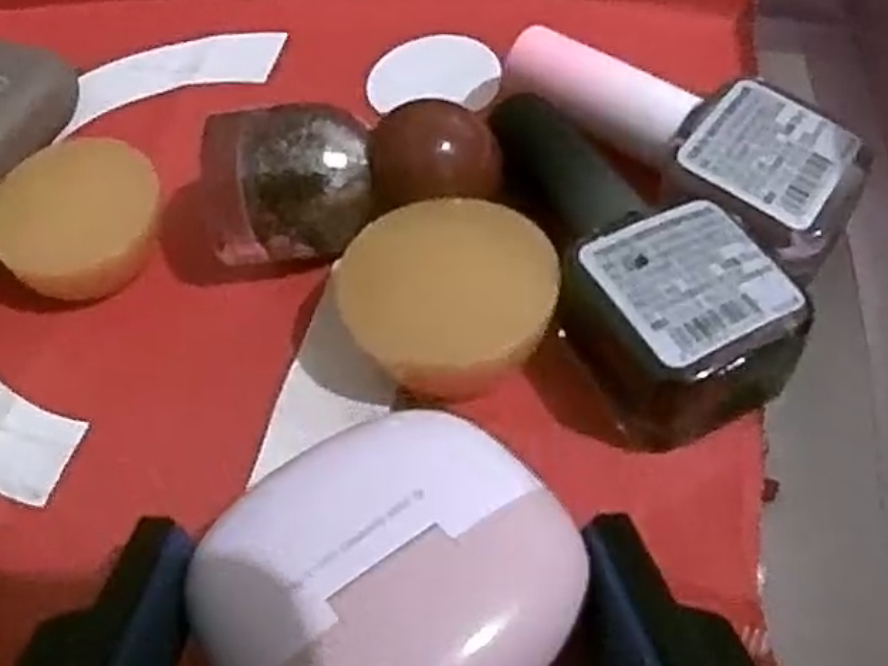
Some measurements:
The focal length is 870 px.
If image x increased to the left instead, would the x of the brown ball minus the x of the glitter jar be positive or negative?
Negative.
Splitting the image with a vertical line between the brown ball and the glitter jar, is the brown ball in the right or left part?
Right.
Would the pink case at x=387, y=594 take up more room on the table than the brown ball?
Yes.
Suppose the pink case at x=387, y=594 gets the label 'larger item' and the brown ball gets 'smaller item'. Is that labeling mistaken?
No.
